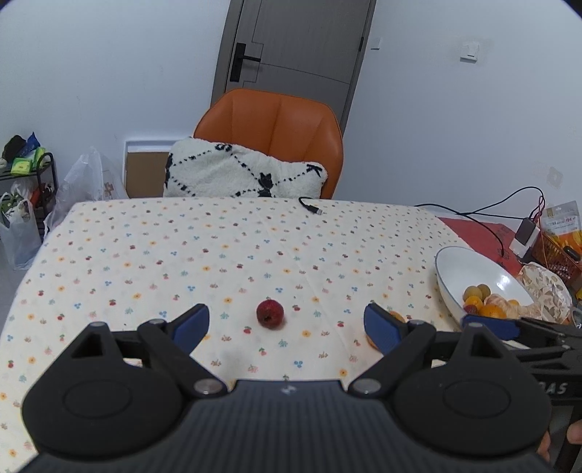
Destination is the white plate at <461, 266>. Moving the small red fruit at <269, 311> there: closer to the camera or farther from the camera?
Farther
Left or right: which way does the small red fruit at <269, 311> travel to reach the white plate at <461, 266> in this shot?
Right
Is the small red fruit at <269, 311> wider than 0.01m across? (Y/N)
Y
